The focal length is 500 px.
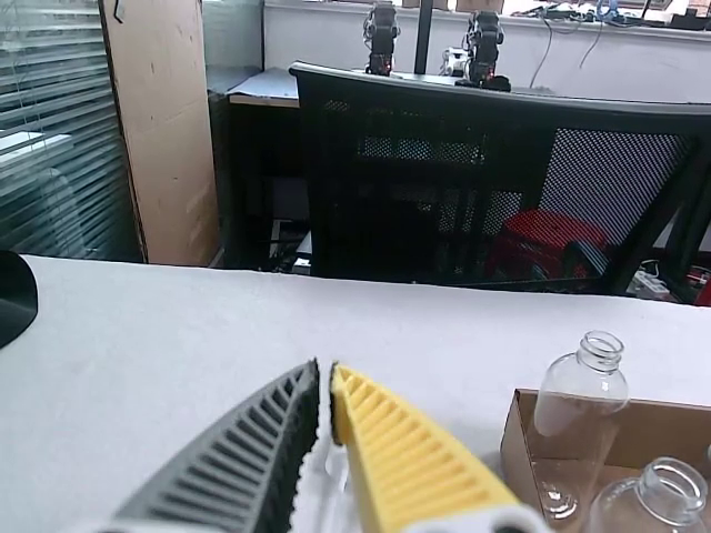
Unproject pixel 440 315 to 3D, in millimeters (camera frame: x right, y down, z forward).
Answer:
(85, 50, 521)

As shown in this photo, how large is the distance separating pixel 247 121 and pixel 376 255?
1286 mm

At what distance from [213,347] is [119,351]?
0.269 feet

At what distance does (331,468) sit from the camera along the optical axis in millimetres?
333

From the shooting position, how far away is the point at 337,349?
466mm

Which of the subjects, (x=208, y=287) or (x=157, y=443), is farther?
(x=208, y=287)

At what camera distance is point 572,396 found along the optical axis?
0.279m

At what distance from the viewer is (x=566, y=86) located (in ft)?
6.763

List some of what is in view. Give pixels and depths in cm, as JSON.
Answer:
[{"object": "black chair", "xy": [467, 179], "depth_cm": 72.4}]

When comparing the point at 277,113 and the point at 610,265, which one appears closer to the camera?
the point at 610,265

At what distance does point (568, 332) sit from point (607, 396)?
245 millimetres

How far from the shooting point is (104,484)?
0.328m

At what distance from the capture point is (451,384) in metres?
0.431

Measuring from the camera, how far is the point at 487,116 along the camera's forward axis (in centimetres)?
63.3

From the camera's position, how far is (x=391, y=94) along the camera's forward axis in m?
0.627

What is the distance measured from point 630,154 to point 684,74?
171.5 centimetres

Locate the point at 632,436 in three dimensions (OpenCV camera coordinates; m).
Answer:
(0.190, 0.117, 0.348)

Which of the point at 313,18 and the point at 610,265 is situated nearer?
the point at 610,265
